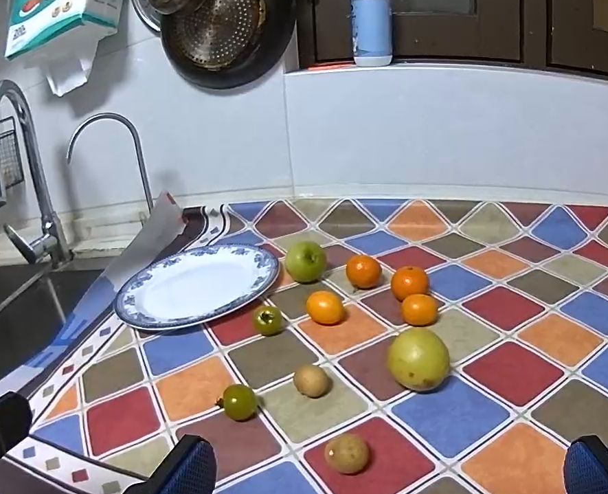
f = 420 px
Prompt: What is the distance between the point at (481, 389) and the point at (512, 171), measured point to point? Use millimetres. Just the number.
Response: 415

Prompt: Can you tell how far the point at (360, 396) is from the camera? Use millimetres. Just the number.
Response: 322

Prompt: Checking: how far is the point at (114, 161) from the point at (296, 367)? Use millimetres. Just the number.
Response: 615

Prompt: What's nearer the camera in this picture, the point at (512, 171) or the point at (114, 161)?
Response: point at (512, 171)

